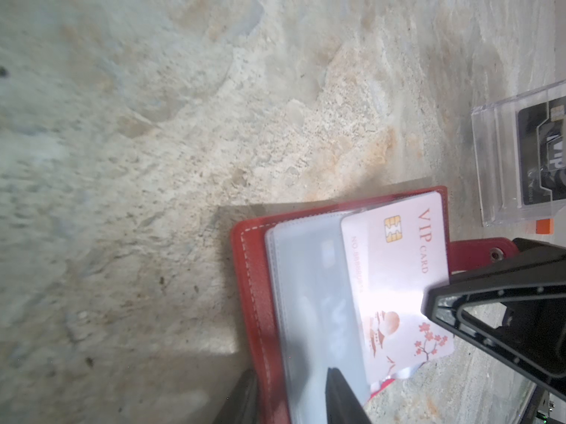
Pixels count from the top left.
Suppose a toy car drives from the pale pink card @ (400,263) straight to the photo's left side. Does it have to cross the middle of the photo?
Yes.

If the wrist turned the camera away from the pale pink card @ (400,263), would it be turning right or left?
Left.

